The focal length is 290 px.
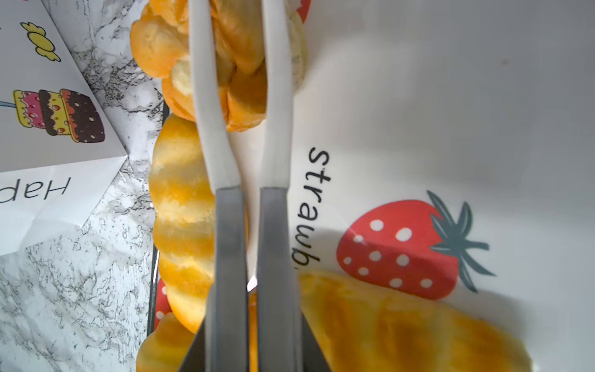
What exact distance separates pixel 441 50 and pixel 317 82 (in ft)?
0.181

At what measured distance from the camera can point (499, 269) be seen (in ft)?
0.448

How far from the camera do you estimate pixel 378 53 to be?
136 millimetres

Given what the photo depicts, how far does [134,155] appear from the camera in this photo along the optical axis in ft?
0.708

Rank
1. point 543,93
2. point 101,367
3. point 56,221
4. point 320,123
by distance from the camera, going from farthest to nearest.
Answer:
1. point 101,367
2. point 56,221
3. point 320,123
4. point 543,93

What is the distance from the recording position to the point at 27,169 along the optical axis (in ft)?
0.503

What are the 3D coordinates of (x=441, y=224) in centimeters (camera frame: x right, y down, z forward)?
(6.4, 1.5, 14.1)

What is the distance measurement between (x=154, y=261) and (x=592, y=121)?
0.843 ft

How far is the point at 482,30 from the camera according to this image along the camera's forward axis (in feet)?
0.399

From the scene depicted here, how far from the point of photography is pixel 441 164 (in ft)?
0.447

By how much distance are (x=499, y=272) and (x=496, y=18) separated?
9.7 cm

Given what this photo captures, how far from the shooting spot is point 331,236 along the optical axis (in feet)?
0.529

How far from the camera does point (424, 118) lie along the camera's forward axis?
0.135 metres

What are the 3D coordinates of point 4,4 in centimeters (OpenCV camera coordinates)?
(-24.4, -14.1, 19.6)

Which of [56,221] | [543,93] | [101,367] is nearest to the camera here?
[543,93]

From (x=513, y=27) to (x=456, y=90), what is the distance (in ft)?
0.088

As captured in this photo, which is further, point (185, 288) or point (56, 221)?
point (56, 221)

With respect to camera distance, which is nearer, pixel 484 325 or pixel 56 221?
pixel 484 325

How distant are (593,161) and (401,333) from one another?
9.2 cm

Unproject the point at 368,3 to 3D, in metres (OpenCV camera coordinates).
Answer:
(0.032, -0.080, 0.133)

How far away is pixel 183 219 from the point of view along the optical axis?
0.152 metres

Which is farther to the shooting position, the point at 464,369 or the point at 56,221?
the point at 56,221

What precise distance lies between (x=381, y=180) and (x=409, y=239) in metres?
0.029
